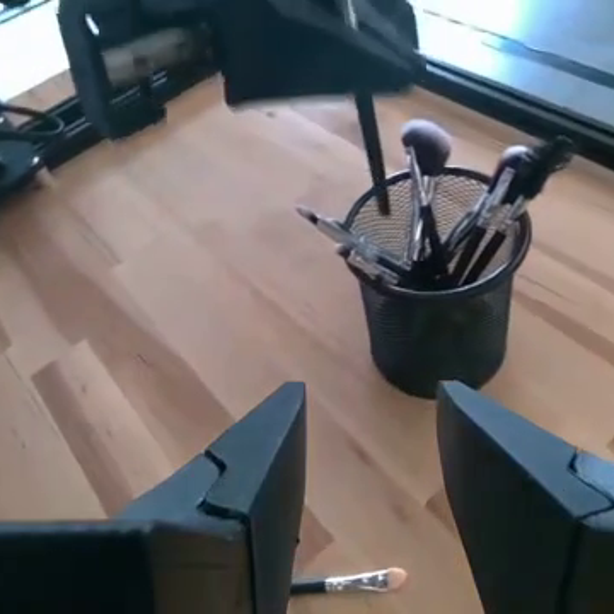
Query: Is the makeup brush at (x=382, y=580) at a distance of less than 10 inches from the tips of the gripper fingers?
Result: Yes
